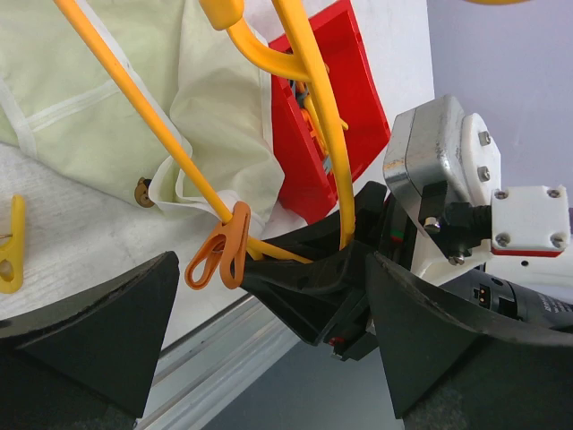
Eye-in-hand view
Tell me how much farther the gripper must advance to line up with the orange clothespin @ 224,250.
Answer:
2.4 centimeters
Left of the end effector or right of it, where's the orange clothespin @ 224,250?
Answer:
left
